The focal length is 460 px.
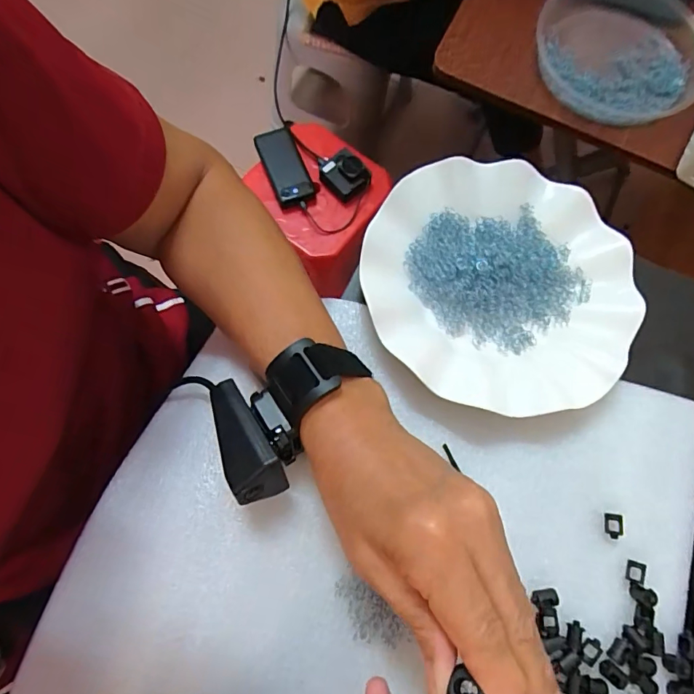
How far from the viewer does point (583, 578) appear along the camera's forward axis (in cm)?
27.5

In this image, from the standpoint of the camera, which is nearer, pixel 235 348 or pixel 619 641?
pixel 619 641

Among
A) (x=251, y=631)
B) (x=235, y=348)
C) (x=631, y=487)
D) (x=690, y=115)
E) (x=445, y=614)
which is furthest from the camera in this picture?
(x=690, y=115)

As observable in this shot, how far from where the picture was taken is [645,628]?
264 mm

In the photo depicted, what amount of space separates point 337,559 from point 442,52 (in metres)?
0.692

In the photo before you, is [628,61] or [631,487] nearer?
[631,487]

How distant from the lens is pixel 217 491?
0.284 metres

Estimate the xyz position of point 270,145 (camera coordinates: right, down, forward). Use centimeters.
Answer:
(-14.8, -38.8, 88.9)

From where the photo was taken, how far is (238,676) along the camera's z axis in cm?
25.4

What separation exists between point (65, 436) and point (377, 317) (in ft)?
0.806

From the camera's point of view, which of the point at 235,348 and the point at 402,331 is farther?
the point at 235,348

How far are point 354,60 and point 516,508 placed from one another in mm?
939

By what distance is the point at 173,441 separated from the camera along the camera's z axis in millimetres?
317

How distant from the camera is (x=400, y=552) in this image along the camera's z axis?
18.4 centimetres

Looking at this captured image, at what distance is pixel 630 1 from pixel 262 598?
86.9cm

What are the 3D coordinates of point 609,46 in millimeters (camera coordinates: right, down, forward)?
(397, -455, 705)

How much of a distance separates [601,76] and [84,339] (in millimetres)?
725

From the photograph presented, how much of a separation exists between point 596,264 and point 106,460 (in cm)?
41.7

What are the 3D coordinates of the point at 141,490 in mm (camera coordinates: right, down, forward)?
(-136, 95, 301)

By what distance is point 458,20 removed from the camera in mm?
666

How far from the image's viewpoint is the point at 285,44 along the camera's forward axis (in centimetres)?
99.5

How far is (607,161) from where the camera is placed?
2.564 feet

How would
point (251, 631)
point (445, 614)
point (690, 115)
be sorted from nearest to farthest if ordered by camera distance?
point (445, 614)
point (251, 631)
point (690, 115)
